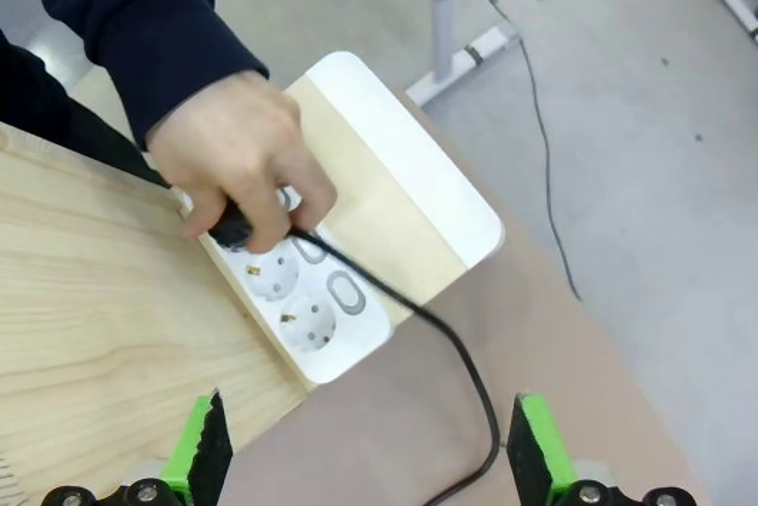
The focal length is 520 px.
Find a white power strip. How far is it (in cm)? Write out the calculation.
Position in the image: (321, 312)
Edge pixels: (260, 315), (334, 259)
Apparent span = √((334 − 260)² + (315 − 259)²) = 93 px
Actual span ≈ 6.3 cm
Distance = focal length × actual span / apparent span = 520 × 6.3 / 93 = 35.2 cm
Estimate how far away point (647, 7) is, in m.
1.243
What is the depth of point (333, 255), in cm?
34.0
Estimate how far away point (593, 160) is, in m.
1.237
